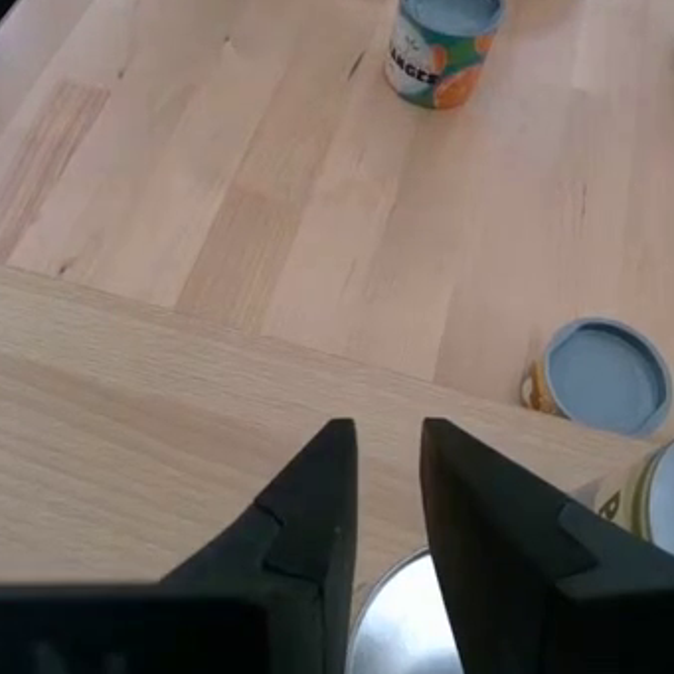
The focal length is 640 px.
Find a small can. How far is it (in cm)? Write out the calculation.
Position in the image: (449, 16)
Endpoints: (394, 33), (486, 53)
Size in pixels = √((486 − 394)² + (53 − 33)²) = 94 px
Actual size ≈ 5.7 cm
Depth = focal length × actual size / size in pixels = 640 × 5.7 / 94 = 38.8 cm
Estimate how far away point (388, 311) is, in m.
0.35
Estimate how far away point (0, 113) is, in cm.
38.5
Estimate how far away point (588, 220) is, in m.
0.39
